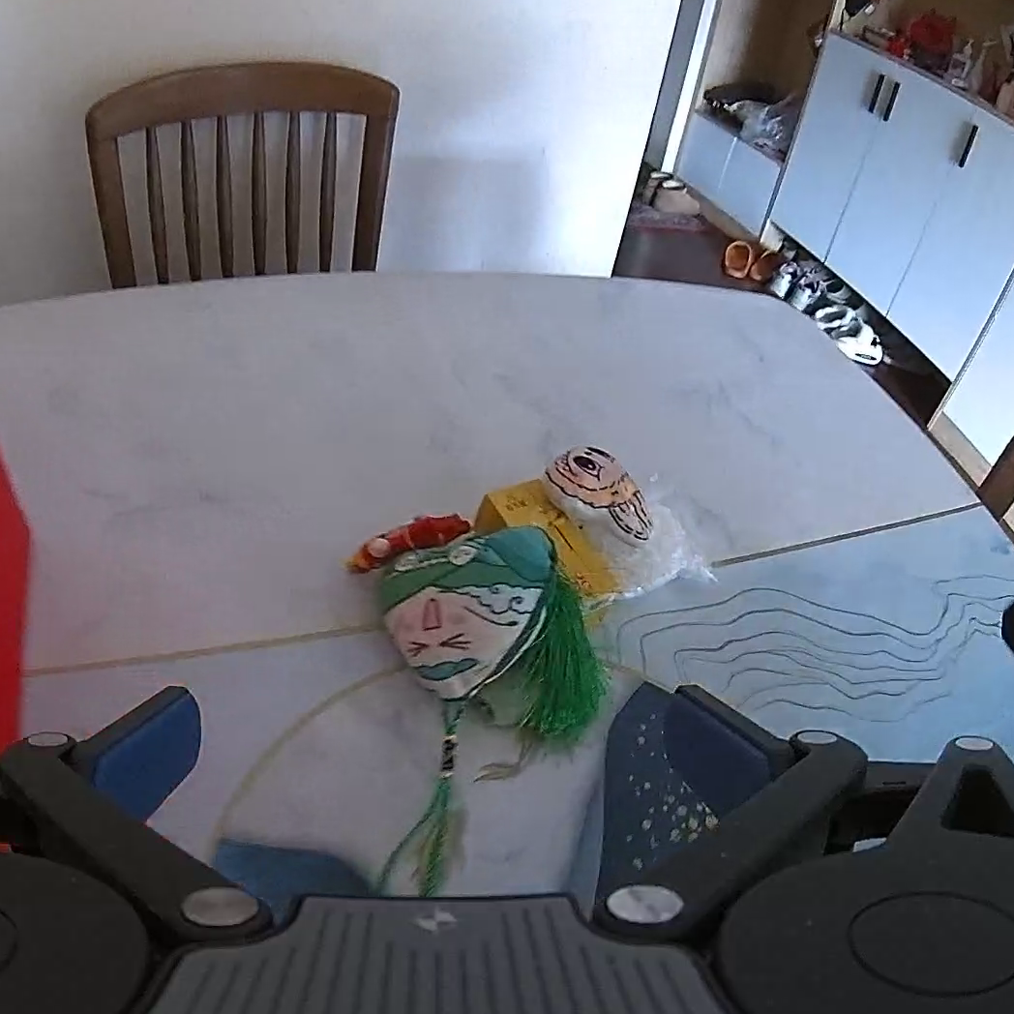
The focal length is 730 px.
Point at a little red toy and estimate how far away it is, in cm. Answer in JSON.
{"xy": [408, 538], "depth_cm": 31.5}
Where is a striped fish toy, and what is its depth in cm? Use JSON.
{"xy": [602, 490], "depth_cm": 32.0}
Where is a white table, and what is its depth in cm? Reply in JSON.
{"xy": [297, 378], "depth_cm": 42.6}
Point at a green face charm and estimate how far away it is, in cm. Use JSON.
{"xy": [471, 620], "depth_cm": 27.1}
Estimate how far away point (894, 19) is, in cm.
173.4
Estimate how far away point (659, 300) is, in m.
0.552
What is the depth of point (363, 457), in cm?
38.6
